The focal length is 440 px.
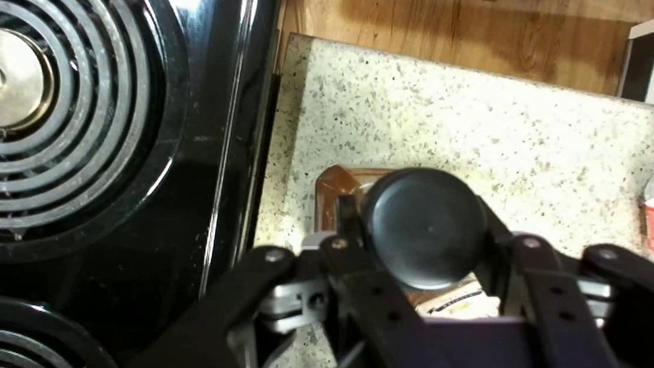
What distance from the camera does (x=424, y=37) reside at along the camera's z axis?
1.168 metres

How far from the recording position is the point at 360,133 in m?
0.350

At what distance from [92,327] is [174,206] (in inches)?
4.01

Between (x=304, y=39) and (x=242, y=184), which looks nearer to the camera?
(x=242, y=184)

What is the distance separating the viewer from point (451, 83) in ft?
1.150

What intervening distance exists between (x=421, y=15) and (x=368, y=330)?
47.40 inches

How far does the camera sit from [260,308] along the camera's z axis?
10.8cm

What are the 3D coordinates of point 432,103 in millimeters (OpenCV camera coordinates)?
(85, -65, 351)

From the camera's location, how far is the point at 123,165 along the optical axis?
10.99 inches

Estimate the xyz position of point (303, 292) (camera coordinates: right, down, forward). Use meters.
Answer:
(-0.006, 0.029, 0.117)

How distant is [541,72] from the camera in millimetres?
1189

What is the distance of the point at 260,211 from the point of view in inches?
13.83

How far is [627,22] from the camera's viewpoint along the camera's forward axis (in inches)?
46.97

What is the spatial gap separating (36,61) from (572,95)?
15.38 inches

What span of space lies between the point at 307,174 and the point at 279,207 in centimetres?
3.5

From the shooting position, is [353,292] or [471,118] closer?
[353,292]

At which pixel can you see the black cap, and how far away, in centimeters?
(425, 229), 14.3 centimeters

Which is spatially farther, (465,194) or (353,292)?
(465,194)
